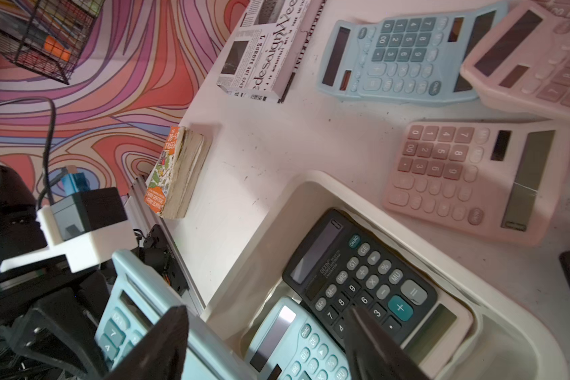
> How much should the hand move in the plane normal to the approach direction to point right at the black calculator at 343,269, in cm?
right 8.9 centimeters, then down 12.1 centimeters
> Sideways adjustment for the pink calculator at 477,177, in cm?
right 22.7 centimeters
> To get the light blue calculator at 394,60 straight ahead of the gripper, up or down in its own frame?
up
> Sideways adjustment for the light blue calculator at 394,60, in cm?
right 17.3 centimeters
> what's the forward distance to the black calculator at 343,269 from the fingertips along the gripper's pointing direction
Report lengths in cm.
15.1 centimeters
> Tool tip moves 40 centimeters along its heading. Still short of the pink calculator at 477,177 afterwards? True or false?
false
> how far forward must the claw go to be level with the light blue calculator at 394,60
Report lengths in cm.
30.3 centimeters
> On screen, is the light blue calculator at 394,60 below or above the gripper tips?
above
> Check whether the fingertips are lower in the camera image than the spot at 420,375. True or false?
false
